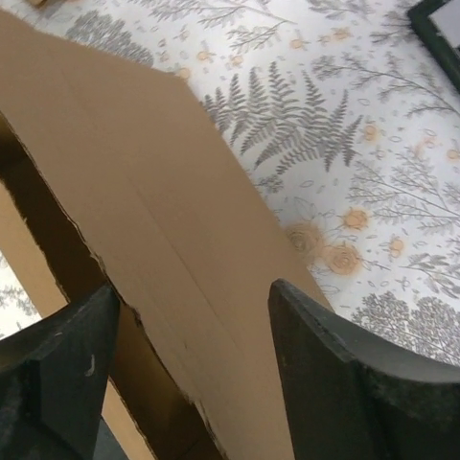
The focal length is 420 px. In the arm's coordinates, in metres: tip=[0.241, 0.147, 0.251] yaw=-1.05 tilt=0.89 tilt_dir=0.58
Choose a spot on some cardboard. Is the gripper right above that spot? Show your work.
Cardboard: pixel (145, 215)
Going straight down, the gripper lands at: (197, 280)
Offset right in the picture ≈ -0.020 m
Offset up in the picture ≈ 0.027 m
Picture right, in the arm's axes = (cos(yaw), sin(yaw)) = (cos(-1.05), sin(-1.05)) = (0.498, -0.867)
Picture up, in the arm's axes = (-sin(yaw), cos(yaw)) = (0.867, 0.498)
Move = offset right × picture right + offset up × picture up = -0.020 × (0.498, -0.867) + 0.027 × (0.867, 0.498) = (0.013, 0.031) m
Goal = tip + move = (0.241, 0.147) + (0.013, 0.031) = (0.254, 0.178) m
Length of the move = √(0.013² + 0.031²) = 0.034 m
Lined up (within 0.02 m)? 0.034 ≥ 0.02, so no
